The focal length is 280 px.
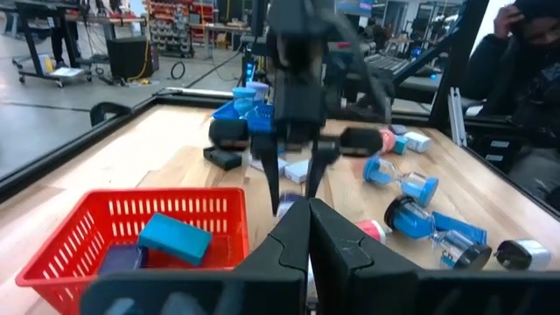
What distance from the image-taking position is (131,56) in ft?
12.926

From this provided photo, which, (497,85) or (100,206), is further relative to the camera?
(497,85)

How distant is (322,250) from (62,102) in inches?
154.25

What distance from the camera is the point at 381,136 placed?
30.5 centimetres

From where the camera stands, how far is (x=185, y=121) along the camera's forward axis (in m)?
0.626

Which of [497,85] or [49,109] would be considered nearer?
[497,85]

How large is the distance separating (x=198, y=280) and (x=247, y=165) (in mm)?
436

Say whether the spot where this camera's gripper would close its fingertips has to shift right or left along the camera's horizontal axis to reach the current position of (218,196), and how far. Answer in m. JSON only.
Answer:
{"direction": "left", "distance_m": 0.078}

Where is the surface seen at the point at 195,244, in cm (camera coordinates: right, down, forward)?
(-8.4, 8.2, 27.3)

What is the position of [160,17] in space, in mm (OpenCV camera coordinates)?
(-2107, -2455, 4849)

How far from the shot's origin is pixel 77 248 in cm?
24.1

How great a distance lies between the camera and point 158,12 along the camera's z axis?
4.822 metres

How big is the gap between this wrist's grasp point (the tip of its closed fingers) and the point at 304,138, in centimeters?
20.6

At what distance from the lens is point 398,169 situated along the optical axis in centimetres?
50.2

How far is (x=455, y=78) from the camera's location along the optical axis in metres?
0.673

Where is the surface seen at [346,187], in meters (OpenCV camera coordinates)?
(0.098, 0.042, 0.431)

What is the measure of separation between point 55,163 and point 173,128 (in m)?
0.216

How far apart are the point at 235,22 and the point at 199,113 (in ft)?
16.844

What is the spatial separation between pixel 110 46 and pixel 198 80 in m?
1.180

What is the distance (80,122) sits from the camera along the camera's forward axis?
105.42 inches

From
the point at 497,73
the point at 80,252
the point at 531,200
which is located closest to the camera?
the point at 80,252

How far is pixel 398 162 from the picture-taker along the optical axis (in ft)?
1.731

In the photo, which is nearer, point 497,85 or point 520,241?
point 520,241

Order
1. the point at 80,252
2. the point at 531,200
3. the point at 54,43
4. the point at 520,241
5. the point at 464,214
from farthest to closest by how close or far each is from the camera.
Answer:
1. the point at 54,43
2. the point at 531,200
3. the point at 464,214
4. the point at 520,241
5. the point at 80,252

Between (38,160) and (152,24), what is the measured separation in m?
5.378

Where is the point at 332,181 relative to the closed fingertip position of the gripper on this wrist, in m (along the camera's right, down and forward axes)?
(0.067, 0.014, 0.334)

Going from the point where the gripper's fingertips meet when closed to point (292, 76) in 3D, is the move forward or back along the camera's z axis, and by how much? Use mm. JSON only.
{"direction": "forward", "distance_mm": 173}
